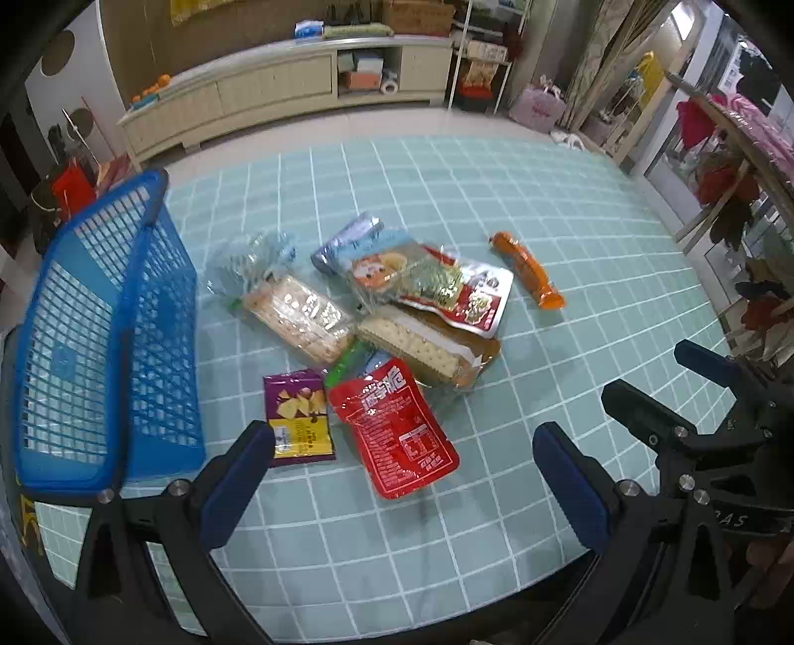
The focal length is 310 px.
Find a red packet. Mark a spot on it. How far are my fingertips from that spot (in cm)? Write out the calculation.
Where the fingertips would meet: at (401, 413), depth ~ 13.1 cm
Red packet: at (406, 451), depth ~ 18.3 cm
Forward = object depth - fingertip depth = 18.3 - 13.1 = 5.2 cm
Right of the fingertips ~ 0.3 cm
Down from the fingertips ~ 3.9 cm
Distance = sqrt(forward**2 + right**2 + down**2) = sqrt(5.2**2 + 0.3**2 + 3.9**2) = 6.5 cm
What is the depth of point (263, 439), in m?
0.09
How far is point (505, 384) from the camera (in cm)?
23.6
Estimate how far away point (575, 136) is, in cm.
130.9
